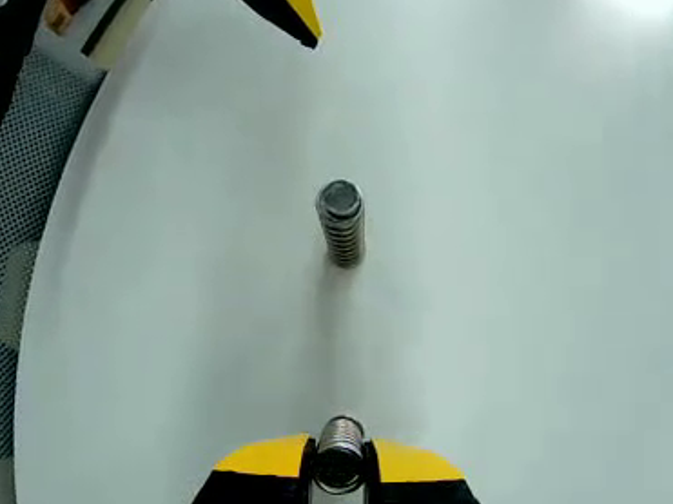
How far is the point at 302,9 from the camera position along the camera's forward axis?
12.8 cm

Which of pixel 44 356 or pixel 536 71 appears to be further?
pixel 536 71

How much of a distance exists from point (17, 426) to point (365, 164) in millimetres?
259

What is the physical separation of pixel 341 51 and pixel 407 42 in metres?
0.042

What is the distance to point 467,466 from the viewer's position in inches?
5.71

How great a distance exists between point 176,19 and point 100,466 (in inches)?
12.04

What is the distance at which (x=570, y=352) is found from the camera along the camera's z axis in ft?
0.514

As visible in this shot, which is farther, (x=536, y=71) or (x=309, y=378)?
(x=536, y=71)

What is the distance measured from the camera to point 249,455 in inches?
3.45

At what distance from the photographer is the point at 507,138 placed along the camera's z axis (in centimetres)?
19.1

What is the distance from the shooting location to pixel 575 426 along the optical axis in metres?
0.146

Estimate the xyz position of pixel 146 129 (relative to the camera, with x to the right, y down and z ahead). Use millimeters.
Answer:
(-116, -75, 207)

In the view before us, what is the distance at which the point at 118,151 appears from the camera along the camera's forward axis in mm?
204

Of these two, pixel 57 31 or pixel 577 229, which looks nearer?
pixel 577 229

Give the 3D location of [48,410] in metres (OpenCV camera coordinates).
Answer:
(-0.162, 0.089, 0.159)

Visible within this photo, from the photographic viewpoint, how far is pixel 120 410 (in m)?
0.159

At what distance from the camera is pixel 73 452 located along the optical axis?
15.2cm

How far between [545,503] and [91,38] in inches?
70.70

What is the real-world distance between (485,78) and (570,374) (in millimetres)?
172

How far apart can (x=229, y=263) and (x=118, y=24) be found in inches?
67.11

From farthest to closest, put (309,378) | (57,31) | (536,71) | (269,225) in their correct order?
(57,31)
(536,71)
(269,225)
(309,378)

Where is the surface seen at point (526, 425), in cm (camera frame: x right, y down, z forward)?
(8.8, 7.9, 14.8)

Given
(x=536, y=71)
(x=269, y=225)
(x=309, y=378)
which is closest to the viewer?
(x=309, y=378)
